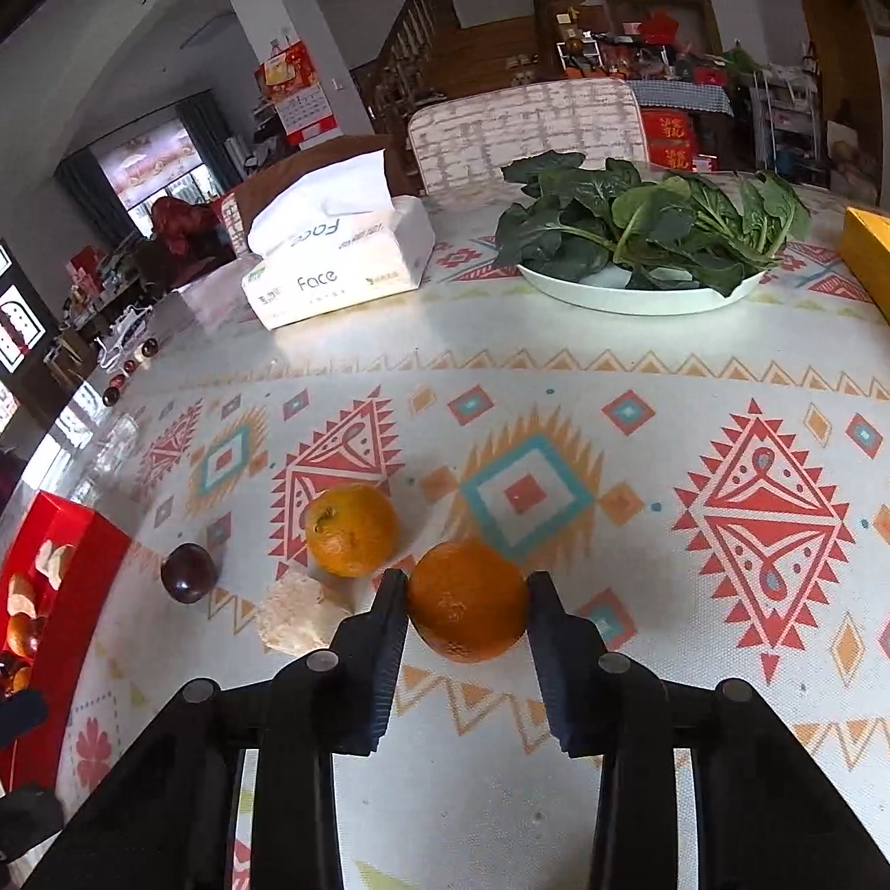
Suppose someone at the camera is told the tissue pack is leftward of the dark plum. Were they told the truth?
no
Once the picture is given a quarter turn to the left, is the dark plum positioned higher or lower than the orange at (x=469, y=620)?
lower
